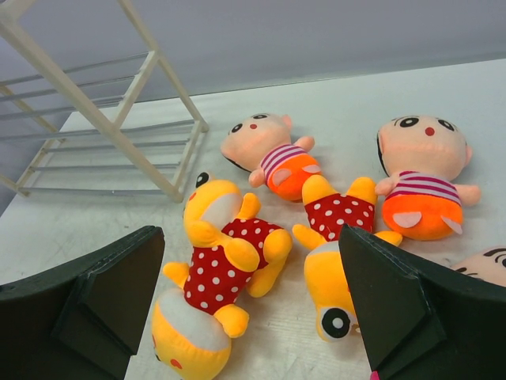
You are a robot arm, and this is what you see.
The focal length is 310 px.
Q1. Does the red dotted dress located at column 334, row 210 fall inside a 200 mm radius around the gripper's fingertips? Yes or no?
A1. No

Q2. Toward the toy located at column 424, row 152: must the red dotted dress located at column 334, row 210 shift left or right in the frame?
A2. Right

